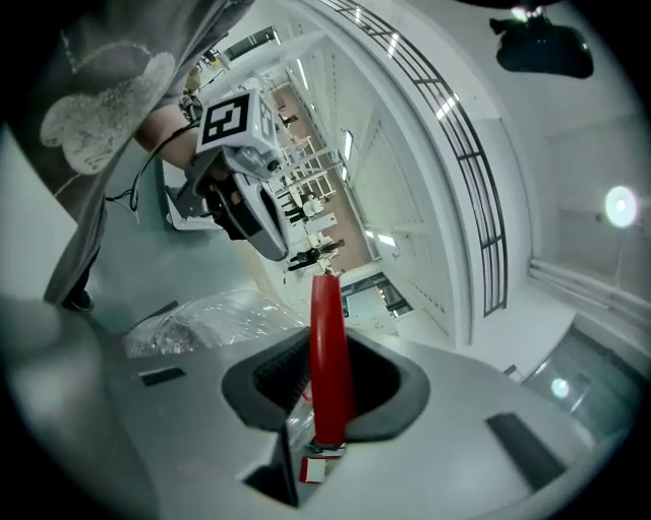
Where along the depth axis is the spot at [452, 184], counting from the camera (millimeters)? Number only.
1311
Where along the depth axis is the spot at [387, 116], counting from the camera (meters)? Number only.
1.375
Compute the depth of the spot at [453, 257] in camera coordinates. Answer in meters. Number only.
1.542
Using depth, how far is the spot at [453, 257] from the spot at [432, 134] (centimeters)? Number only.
141.7
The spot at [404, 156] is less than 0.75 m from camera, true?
No
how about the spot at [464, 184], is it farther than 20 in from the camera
Yes
